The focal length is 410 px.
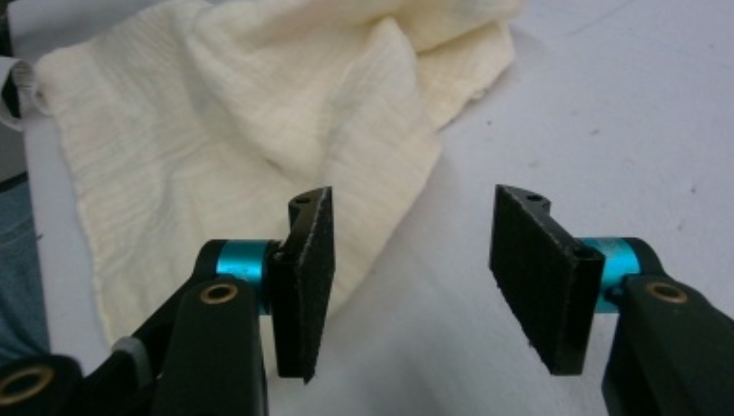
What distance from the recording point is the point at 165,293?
160 mm

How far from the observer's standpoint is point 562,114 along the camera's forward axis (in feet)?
0.61

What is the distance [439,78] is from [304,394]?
156 mm

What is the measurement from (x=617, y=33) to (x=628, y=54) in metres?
0.02

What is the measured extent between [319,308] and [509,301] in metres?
0.04

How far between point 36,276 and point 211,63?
21.7cm

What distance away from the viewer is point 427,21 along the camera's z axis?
0.20 metres

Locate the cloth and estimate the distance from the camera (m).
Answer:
(255,99), 0.187 m

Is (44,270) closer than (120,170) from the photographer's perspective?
Yes

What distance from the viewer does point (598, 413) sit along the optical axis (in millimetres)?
110

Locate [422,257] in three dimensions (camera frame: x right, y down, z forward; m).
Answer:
(0.020, 0.018, 0.150)

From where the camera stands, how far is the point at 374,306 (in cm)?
14.1

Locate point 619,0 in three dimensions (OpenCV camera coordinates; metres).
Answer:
(0.147, -0.121, 0.236)

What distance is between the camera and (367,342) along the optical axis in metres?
0.13

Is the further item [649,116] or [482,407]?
[649,116]

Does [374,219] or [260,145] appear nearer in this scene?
[374,219]

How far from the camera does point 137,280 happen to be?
0.549 feet

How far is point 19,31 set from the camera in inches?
14.67
